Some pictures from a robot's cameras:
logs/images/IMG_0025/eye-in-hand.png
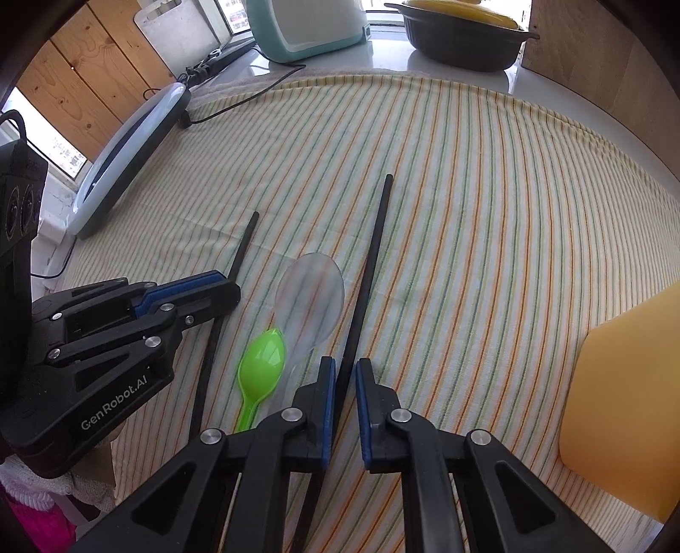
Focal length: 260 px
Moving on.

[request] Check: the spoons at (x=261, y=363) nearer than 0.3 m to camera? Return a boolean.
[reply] true
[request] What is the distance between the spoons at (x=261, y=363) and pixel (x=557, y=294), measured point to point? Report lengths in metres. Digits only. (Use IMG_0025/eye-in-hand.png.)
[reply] 0.173
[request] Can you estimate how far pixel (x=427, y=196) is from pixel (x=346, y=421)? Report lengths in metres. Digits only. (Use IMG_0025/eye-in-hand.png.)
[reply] 0.135
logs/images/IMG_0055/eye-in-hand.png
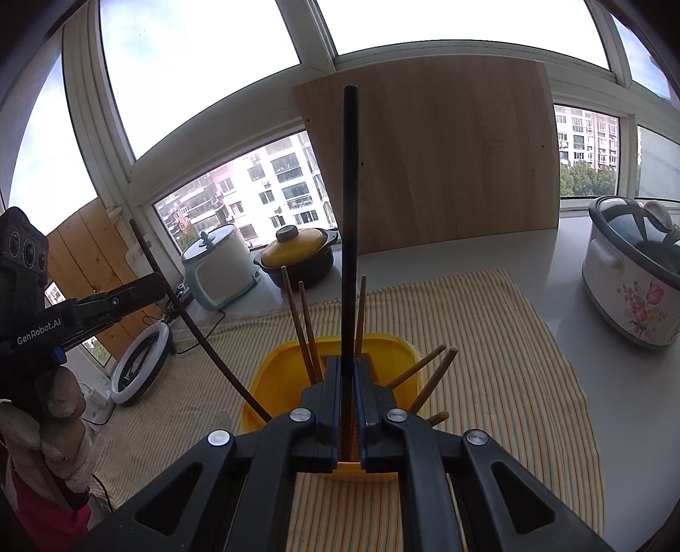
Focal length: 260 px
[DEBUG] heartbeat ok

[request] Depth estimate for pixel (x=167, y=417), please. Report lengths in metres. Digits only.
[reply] 0.359
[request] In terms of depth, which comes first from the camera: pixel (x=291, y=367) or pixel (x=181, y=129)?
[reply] pixel (x=291, y=367)
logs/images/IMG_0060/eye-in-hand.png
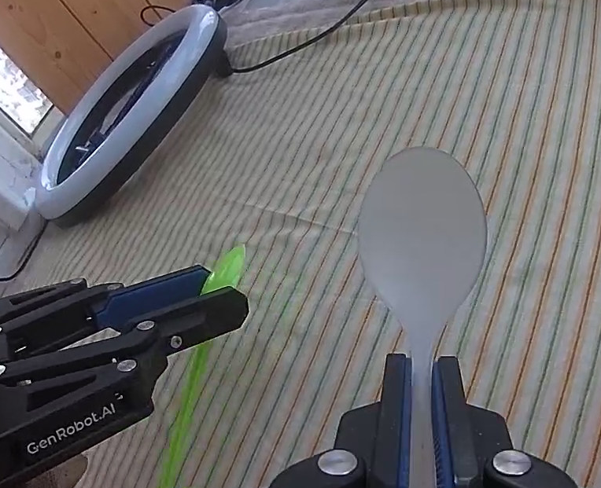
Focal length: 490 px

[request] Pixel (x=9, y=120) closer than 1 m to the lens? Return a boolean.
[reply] true
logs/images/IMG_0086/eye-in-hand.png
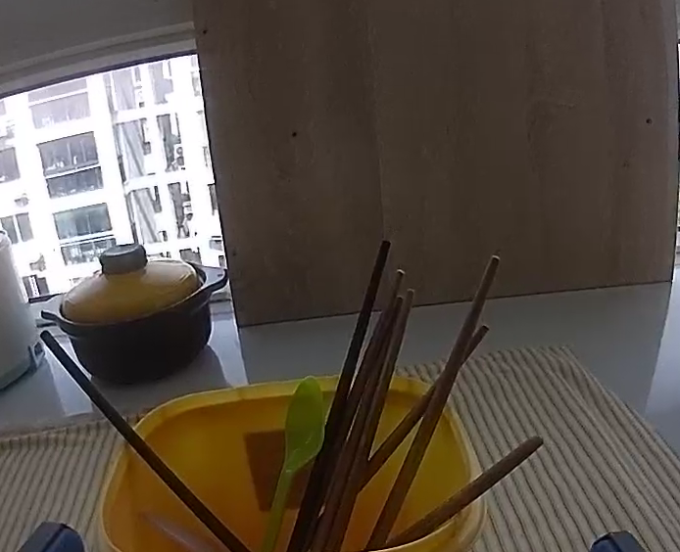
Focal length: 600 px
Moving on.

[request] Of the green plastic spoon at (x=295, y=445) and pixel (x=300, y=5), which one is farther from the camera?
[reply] pixel (x=300, y=5)
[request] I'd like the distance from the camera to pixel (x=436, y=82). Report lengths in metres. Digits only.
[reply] 0.594
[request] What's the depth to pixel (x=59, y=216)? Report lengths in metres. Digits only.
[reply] 0.698
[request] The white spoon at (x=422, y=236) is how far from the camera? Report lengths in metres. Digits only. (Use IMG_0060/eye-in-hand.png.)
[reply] 0.135
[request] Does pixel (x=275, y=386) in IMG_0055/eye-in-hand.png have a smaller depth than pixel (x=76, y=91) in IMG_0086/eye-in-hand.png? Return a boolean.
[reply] true
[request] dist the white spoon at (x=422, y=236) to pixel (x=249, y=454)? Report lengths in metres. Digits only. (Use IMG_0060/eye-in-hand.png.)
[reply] 0.138
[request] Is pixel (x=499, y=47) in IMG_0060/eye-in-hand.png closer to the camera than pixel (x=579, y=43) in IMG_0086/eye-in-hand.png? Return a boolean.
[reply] true
